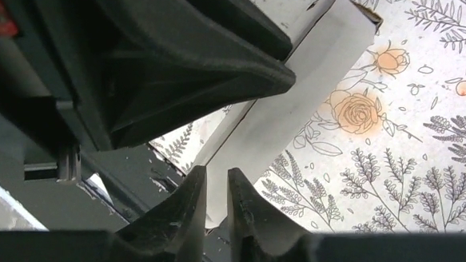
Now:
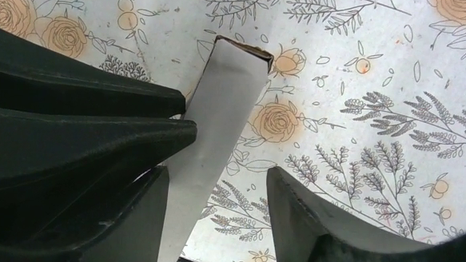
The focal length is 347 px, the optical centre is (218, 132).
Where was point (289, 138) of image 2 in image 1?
[363, 133]
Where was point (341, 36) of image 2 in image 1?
[454, 52]
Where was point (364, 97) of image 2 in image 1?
[453, 118]
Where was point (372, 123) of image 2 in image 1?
[450, 146]
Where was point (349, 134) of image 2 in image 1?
[423, 149]
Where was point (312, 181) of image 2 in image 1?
[370, 181]
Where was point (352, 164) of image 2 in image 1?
[415, 179]
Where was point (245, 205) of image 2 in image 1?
[298, 180]
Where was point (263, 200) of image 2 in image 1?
[316, 181]
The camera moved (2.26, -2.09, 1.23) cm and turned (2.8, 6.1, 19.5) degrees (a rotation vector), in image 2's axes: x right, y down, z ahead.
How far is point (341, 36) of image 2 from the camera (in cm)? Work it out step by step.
Same point in image 1: (454, 52)
Lens distortion: small
Without the rotation = (454, 52) rotated by (-2.8, -6.1, -19.5) degrees = (368, 11)
Disparity in x = 368 - 341 = 27 px
Pixels from centre = 368 - 218 = 150 px
Depth = (focal length · move right - pixels from centre · move ahead) / disparity = (347 · 2.26 - 150 · 1.23) / 27 = (784.22 - 184.5) / 27 = 599.72 / 27 = 22.2 cm
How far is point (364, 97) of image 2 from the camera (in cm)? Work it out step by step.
Same point in image 1: (453, 118)
Lens distortion: small
Without the rotation = (453, 118) rotated by (-2.8, -6.1, -19.5) degrees = (388, 68)
Disparity in y = 68 - 97 = -29 px
Pixels from centre = 68 - 132 = -64 px
Depth = (focal length · move down - pixels from centre · move ahead) / disparity = (347 · (-2.09) - (-64) · 1.23) / (-29) = (-725.23 - (-78.72)) / (-29) = -646.51 / (-29) = 22.3 cm
